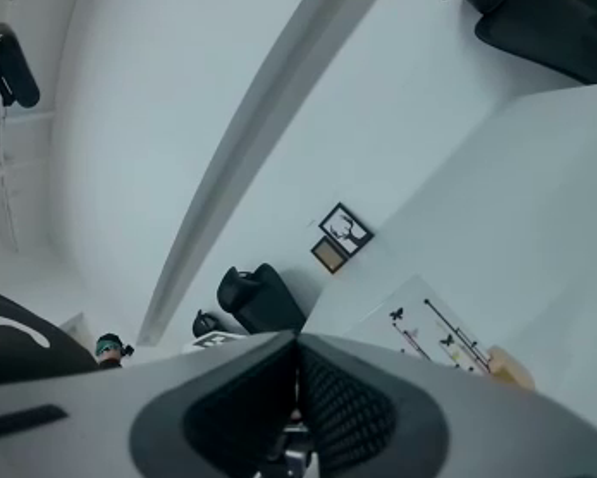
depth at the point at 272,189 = 110.6 cm
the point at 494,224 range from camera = 37.6 cm
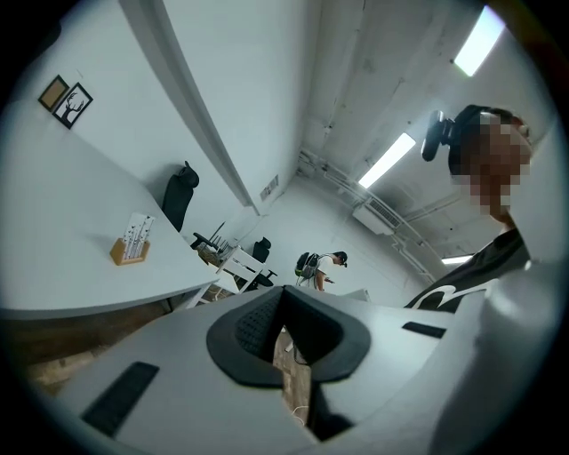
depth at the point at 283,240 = 285.0 cm
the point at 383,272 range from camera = 268.5 cm
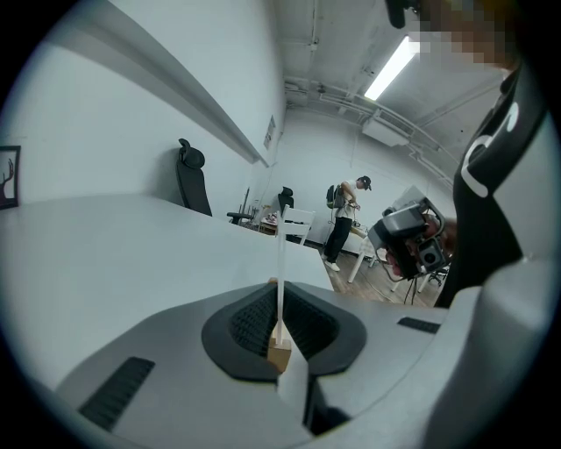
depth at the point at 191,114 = 66.5 cm
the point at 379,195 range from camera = 248.1 cm
